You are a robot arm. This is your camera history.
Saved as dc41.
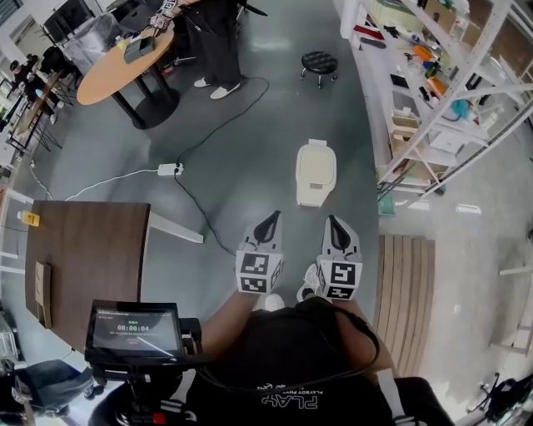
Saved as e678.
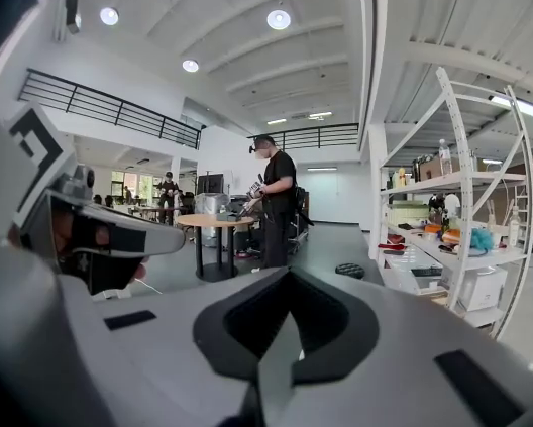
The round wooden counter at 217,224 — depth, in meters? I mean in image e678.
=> 1.60
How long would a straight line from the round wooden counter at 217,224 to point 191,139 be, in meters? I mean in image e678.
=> 5.61
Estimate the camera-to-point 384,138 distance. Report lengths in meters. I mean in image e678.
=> 1.81
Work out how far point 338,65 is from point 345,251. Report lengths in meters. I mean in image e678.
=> 5.60
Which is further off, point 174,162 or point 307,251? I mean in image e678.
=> point 174,162
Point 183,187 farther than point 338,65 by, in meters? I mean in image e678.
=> 4.70
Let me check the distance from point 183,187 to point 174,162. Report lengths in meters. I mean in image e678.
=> 3.36
